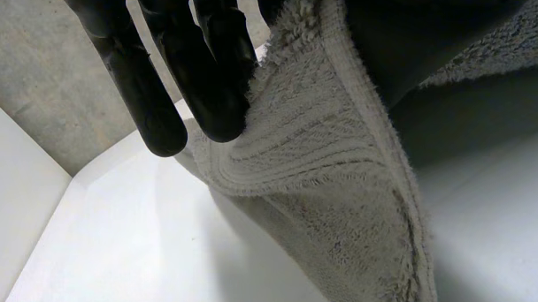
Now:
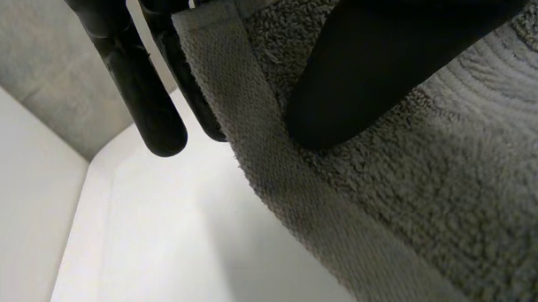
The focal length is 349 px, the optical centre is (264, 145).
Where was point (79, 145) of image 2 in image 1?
[64, 160]
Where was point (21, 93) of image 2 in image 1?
[13, 107]
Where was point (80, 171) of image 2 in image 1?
[62, 186]
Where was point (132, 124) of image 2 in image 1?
[118, 141]
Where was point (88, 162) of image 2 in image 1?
[70, 177]
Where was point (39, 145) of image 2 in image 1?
[22, 158]
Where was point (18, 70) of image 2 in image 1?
[12, 86]
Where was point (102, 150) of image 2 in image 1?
[85, 166]
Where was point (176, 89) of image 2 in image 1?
hidden
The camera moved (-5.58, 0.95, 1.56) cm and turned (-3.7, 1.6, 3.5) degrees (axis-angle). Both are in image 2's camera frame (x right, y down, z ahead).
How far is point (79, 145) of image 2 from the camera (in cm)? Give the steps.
Match in image 1: (64, 160)
Lens distortion: small
Corrected for the turn = (64, 160) rotated by (3.7, -1.6, -3.5) degrees = (52, 150)
Shift in x = 52 − 79 = -27 px
Pixels from centre = 52 − 264 = -212 px
Depth = (focal length × move right − pixels from centre × move ahead) ÷ shift = (349 × (-5.58) − (-212) × 1.56) ÷ (-27) = (-1947.42 − (-330.72)) ÷ (-27) = -1616.7 ÷ (-27) = 59.9 cm
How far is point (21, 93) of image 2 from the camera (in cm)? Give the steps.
Match in image 1: (13, 107)
Lens distortion: small
Corrected for the turn = (13, 107) rotated by (3.7, -1.6, -3.5) degrees = (-7, 99)
Shift in x = -7 − 21 = -28 px
Pixels from centre = -7 − 264 = -271 px
Depth = (focal length × move right − pixels from centre × move ahead) ÷ shift = (349 × (-5.58) − (-271) × 1.56) ÷ (-28) = (-1947.42 − (-422.76)) ÷ (-28) = -1524.66 ÷ (-28) = 54.5 cm
